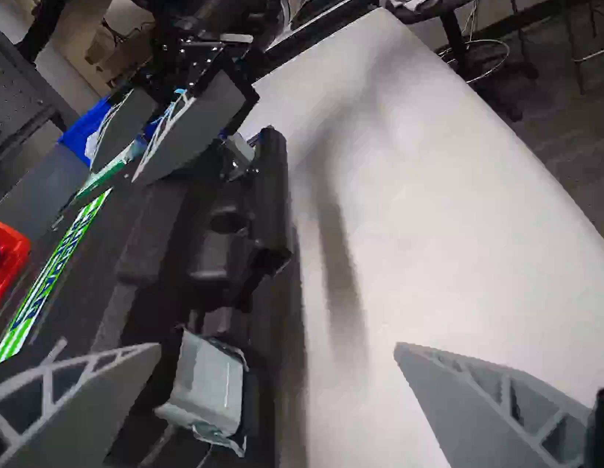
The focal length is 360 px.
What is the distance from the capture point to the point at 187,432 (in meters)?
0.122

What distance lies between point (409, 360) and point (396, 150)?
0.777ft

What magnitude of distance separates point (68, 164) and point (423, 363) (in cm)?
72.4

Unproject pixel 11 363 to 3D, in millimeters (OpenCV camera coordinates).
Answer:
(-126, 56, 131)

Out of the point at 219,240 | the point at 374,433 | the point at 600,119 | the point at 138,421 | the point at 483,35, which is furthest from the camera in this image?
the point at 483,35

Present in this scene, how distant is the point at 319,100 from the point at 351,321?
1.160 feet

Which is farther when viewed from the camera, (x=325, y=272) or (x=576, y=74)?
(x=576, y=74)

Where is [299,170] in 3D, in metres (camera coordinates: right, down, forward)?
(-0.001, -0.066, 0.371)

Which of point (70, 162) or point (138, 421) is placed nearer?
point (138, 421)

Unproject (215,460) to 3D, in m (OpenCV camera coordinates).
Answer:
(-0.033, 0.089, 0.129)

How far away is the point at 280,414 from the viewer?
0.188m

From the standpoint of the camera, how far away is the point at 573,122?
1404mm

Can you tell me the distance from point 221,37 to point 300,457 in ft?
0.799

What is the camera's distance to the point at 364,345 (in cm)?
19.3

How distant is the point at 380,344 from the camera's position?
0.617 ft

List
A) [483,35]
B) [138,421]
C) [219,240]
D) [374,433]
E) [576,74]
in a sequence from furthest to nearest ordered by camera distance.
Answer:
[483,35]
[576,74]
[219,240]
[374,433]
[138,421]

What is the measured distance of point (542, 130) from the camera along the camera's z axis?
1466 mm

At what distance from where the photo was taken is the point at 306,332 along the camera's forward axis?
0.219 meters

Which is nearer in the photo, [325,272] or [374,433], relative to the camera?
[374,433]

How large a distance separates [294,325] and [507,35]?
8.638 ft

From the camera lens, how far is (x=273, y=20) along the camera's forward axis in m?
0.256

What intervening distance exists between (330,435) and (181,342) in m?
0.091

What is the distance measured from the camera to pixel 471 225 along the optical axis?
213mm
